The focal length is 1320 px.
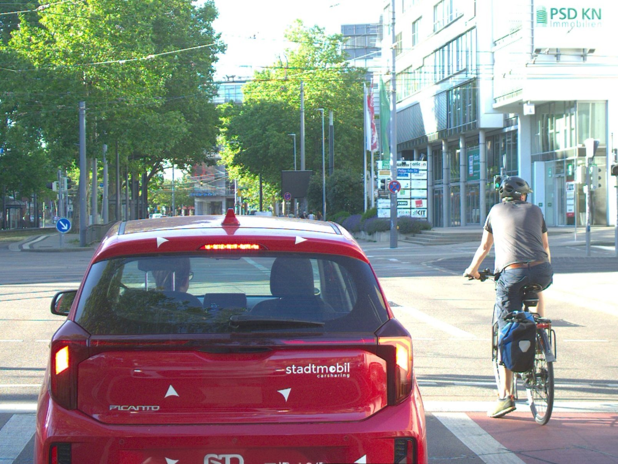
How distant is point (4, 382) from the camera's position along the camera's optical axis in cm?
1170

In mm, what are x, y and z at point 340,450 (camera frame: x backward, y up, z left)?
(-5085, -831, -123)

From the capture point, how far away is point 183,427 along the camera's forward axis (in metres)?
5.08

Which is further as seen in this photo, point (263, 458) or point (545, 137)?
point (545, 137)

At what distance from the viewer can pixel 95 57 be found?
6136 cm

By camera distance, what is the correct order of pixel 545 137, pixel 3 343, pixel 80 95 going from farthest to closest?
1. pixel 545 137
2. pixel 80 95
3. pixel 3 343

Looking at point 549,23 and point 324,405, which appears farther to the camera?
point 549,23

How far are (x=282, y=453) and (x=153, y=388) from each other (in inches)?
21.8

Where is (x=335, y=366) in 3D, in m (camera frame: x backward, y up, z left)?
(-5.14, -0.52, -0.10)

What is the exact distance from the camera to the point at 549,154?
75.4 meters

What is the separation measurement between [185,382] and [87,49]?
6373 cm

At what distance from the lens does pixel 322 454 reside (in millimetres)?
5089

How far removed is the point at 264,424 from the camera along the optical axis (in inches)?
200

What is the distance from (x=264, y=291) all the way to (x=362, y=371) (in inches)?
19.4

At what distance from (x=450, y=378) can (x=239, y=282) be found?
23.3 ft

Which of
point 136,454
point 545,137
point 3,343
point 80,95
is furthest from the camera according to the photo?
point 545,137

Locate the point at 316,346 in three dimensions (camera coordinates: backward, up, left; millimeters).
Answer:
(-5201, -448, -30)

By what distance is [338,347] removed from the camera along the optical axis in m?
5.29

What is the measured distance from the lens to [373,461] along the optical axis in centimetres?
515

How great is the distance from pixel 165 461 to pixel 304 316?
77 centimetres

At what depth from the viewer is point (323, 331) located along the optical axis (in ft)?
16.9

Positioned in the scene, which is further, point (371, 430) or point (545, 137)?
point (545, 137)

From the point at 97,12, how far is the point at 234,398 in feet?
193
